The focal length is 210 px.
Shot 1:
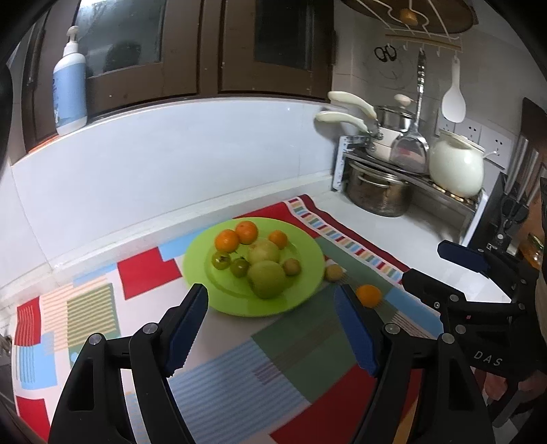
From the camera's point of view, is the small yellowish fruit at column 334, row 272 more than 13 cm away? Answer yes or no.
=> Yes.
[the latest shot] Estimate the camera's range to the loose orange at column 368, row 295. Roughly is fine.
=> 26 cm.
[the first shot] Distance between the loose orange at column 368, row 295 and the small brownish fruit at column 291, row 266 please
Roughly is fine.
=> 12 cm.
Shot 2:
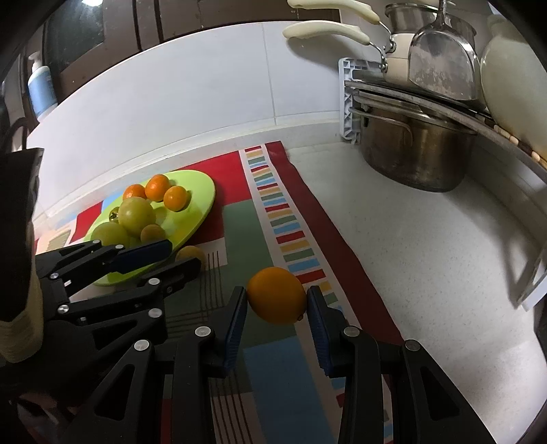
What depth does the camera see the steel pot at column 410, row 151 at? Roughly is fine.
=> 21 cm.
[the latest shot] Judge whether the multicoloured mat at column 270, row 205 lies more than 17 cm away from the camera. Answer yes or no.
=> Yes.
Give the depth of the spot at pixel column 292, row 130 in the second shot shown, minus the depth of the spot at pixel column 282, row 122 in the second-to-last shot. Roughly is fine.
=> -6 cm.
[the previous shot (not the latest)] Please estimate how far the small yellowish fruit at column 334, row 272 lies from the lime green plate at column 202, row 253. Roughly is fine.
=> 21 cm.
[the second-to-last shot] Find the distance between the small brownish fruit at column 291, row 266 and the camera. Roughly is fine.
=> 30 cm.
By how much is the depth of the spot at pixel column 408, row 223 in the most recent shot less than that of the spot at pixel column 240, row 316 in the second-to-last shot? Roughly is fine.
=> 6 cm.
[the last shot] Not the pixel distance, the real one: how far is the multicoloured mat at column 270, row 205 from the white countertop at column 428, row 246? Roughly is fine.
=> 18 cm.
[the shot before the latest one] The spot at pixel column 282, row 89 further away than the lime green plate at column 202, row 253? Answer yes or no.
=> Yes.
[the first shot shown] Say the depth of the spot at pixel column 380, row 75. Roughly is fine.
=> 41 cm.
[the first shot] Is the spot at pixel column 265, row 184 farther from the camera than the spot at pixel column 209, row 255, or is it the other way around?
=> The spot at pixel column 265, row 184.
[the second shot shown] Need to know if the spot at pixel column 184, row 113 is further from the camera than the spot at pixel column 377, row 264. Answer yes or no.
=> Yes.
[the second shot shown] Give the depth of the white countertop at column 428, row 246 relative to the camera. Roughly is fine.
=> 17 cm.
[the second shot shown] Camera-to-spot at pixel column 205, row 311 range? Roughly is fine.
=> 15 cm.
